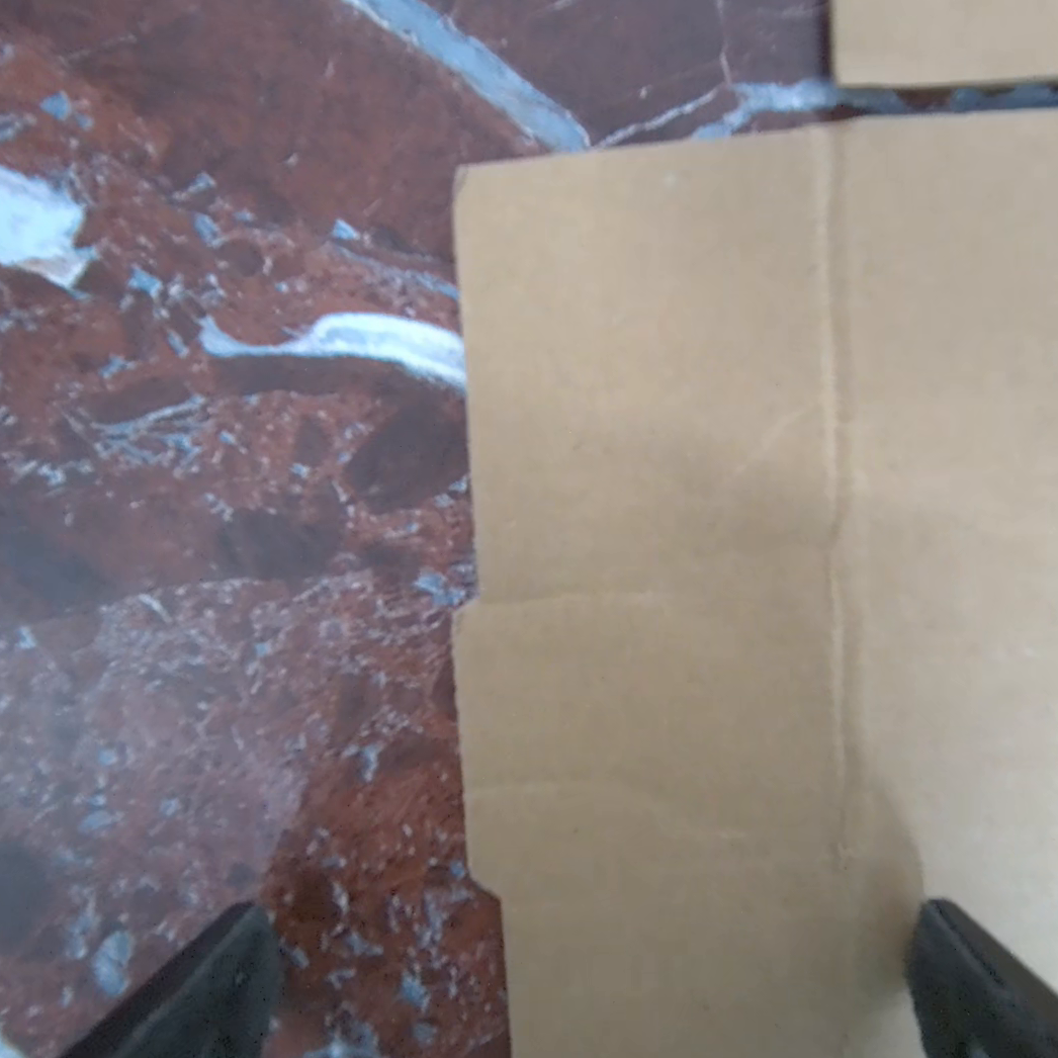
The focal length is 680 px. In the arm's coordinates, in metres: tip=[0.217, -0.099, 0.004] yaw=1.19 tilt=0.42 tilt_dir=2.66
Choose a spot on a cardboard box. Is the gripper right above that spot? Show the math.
Cardboard box: at (907, 387)
Going straight down, the gripper lands at: (590, 929)
Error right in the image ≈ 0.045 m
Error up in the image ≈ 0.071 m
Image right, in the arm's axes = (cos(yaw), sin(yaw)) = (cos(1.19), sin(1.19)) = (0.372, 0.928)
Image up, in the arm's axes = (-sin(yaw), cos(yaw)) = (-0.928, 0.372)
Move = error right · image right + error up · image up = 0.045 · (0.372, 0.928) + 0.071 · (-0.928, 0.372) = (-0.049, 0.068) m
Goal = tip + move = (0.217, -0.099) + (-0.049, 0.068) = (0.168, -0.031) m
Length of the move = √((-0.049)² + 0.068²) = 0.084 m
Lined up (within 0.02 m)? 0.084 ≥ 0.02, so no
